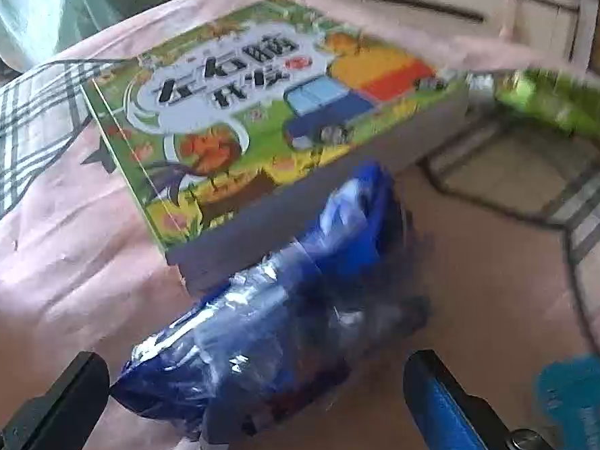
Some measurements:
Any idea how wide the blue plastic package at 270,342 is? 4.0 centimetres
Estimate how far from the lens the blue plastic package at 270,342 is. 9.7 centimetres
